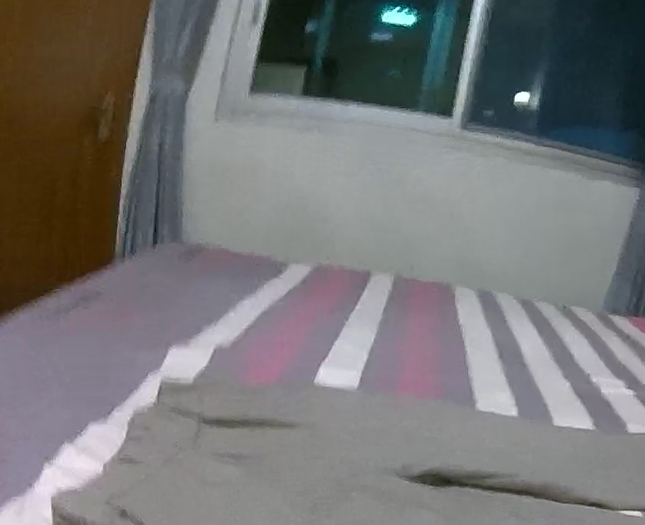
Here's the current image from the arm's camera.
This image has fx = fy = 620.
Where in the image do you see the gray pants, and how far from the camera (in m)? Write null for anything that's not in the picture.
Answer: 421,522, 0.48 metres
